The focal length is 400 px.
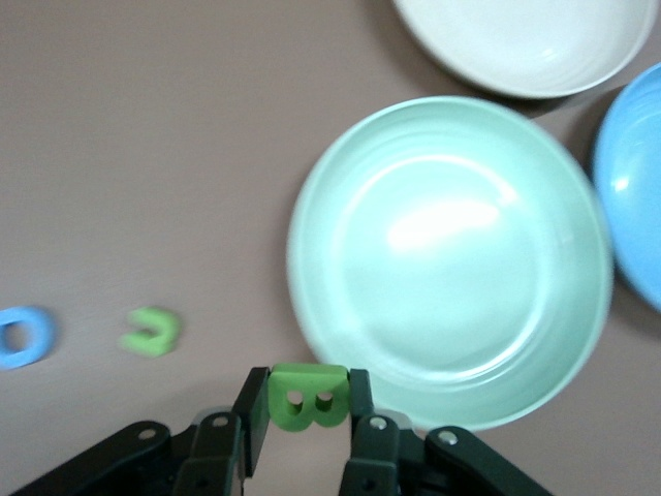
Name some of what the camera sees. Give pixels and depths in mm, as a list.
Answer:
- green plate [351, 186]: 248 mm

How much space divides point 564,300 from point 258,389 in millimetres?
218

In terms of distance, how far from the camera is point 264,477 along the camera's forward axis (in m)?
0.235

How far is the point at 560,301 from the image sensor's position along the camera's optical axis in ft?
0.864

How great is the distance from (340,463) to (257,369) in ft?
0.393

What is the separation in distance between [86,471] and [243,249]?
6.41 inches

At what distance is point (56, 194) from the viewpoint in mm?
237

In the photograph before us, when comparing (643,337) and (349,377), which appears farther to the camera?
(643,337)

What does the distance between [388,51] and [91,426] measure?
0.984 feet

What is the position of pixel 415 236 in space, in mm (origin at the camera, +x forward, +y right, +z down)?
(257, 52, -10)

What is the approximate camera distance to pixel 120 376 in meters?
0.231

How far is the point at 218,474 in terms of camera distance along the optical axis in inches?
3.44

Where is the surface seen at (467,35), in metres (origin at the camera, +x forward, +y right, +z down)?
(0.281, 0.094, -0.153)

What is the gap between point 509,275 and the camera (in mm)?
263

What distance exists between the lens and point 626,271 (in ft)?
0.865

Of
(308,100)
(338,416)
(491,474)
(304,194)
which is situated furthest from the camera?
(308,100)

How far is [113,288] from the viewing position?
23.5 cm

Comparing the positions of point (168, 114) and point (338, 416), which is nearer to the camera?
point (338, 416)
